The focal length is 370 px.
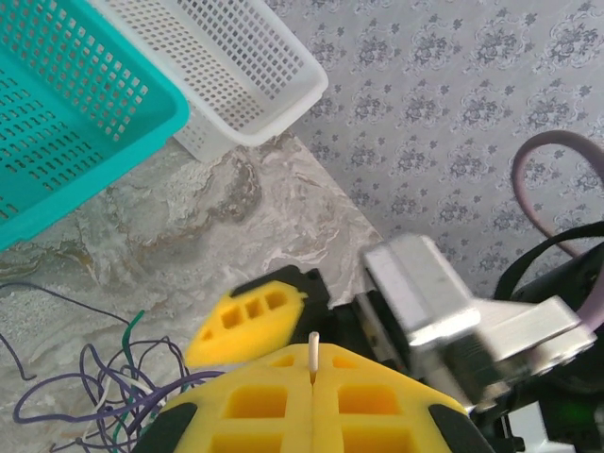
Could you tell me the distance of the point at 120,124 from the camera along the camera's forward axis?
0.383m

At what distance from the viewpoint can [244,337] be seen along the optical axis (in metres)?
0.182

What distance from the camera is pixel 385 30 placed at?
0.548 m

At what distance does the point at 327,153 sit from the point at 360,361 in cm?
63.9

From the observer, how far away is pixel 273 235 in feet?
1.620

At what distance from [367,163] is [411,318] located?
22.62 inches

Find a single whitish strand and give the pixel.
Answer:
[312, 347]

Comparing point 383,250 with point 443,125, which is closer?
point 383,250

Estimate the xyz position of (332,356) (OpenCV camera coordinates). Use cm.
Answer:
(0.6, 2.9, 8.3)

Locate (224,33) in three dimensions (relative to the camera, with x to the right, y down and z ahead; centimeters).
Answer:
(-12.8, -30.0, 56.9)

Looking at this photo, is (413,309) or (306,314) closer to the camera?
(413,309)

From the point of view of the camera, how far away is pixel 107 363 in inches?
12.35

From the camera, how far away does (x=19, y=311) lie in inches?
11.55

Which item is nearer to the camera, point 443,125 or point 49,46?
point 49,46

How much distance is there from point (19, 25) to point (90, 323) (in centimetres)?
29.7

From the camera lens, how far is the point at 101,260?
0.349m

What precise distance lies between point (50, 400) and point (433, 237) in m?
0.596

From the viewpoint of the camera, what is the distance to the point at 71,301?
31.9 cm
